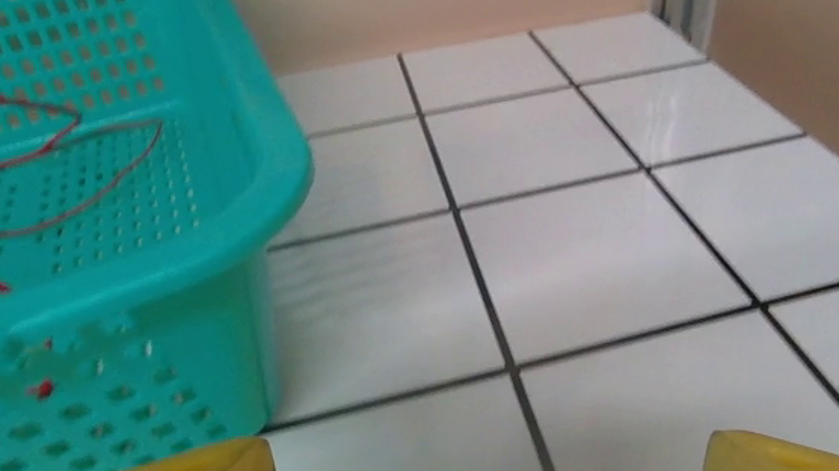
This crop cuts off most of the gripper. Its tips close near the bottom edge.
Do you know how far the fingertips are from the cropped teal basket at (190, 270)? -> 0.067 meters in a straight line.
